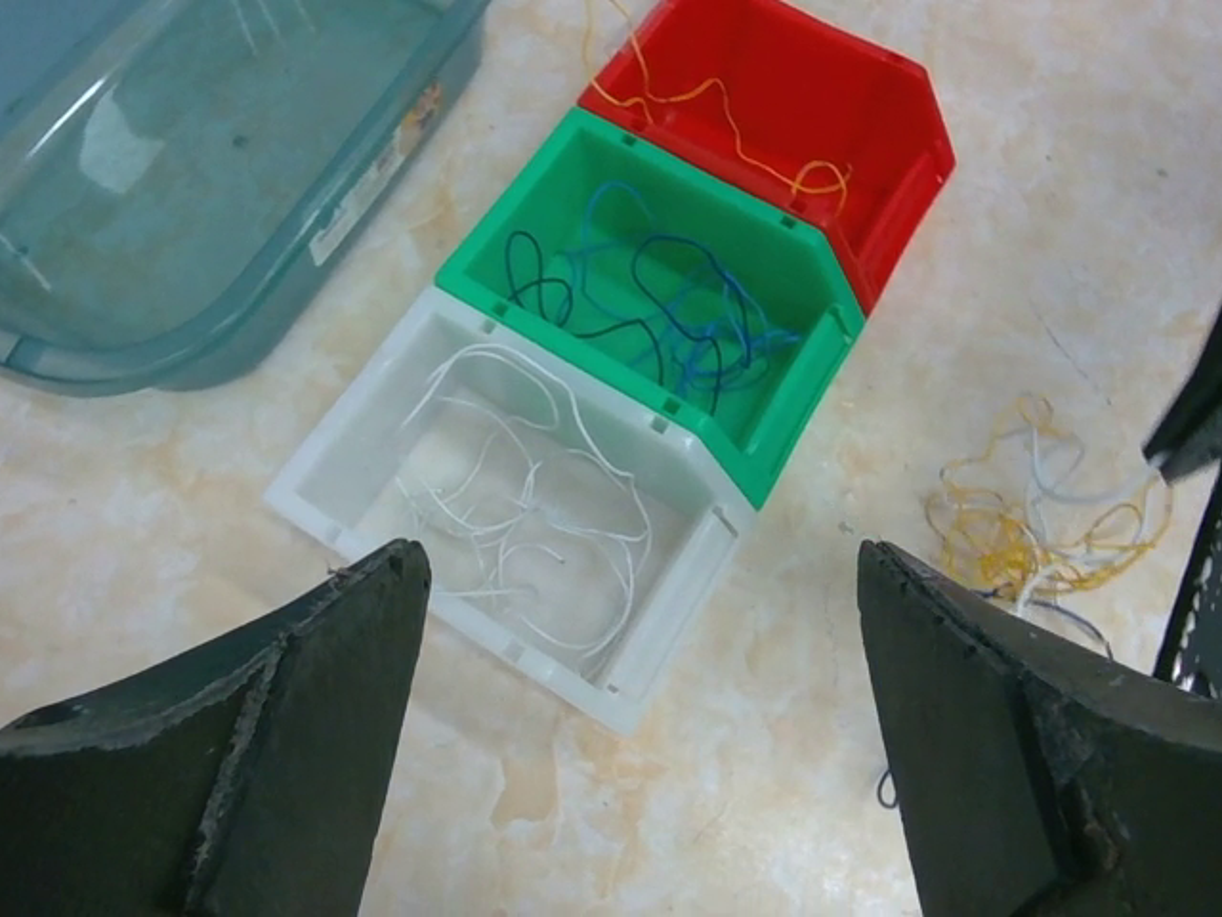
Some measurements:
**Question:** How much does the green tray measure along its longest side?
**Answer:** About 18.1 cm

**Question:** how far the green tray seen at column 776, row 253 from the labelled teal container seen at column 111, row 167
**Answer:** About 39.1 cm

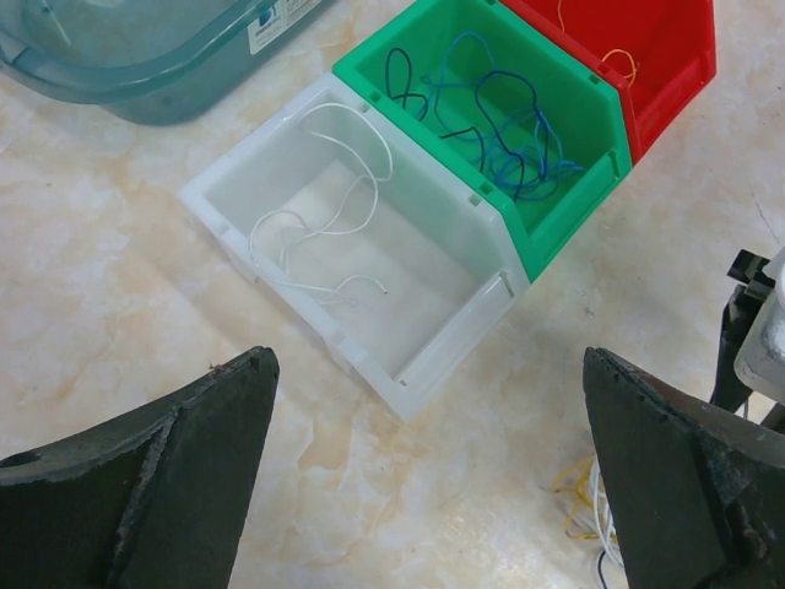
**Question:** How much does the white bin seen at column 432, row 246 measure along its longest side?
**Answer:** About 18.3 cm

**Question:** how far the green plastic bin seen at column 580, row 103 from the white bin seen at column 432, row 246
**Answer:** About 13.8 cm

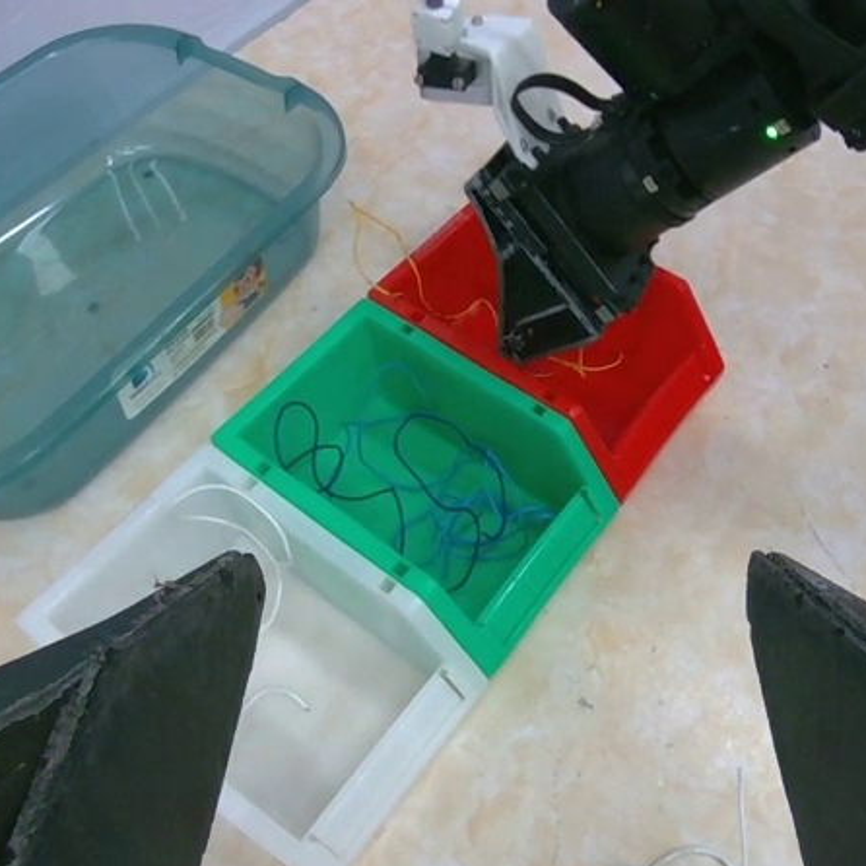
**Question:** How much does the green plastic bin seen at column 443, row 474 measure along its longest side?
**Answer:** About 18.2 cm

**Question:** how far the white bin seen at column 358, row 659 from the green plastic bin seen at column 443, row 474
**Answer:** About 11.8 cm

